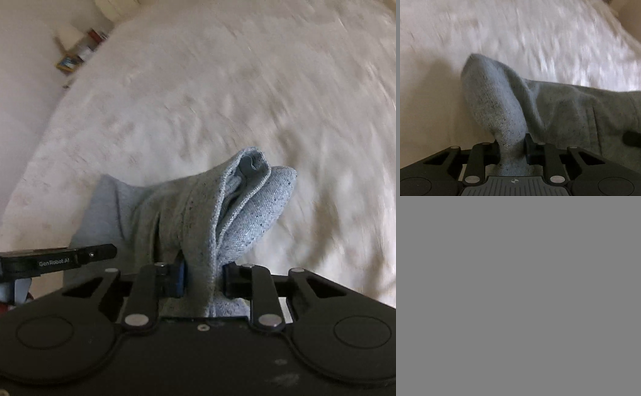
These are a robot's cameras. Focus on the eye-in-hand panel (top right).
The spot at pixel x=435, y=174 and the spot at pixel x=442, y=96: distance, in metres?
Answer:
About 0.147 metres.
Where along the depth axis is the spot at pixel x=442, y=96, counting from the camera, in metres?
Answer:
About 0.180 metres from the camera.
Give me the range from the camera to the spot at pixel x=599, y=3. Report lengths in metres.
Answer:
It's about 0.765 metres away.
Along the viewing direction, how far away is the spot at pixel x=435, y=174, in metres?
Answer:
Roughly 0.056 metres from the viewpoint.
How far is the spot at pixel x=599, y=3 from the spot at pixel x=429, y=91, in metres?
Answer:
About 1.145 metres.
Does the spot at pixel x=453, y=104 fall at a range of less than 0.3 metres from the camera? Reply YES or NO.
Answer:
YES
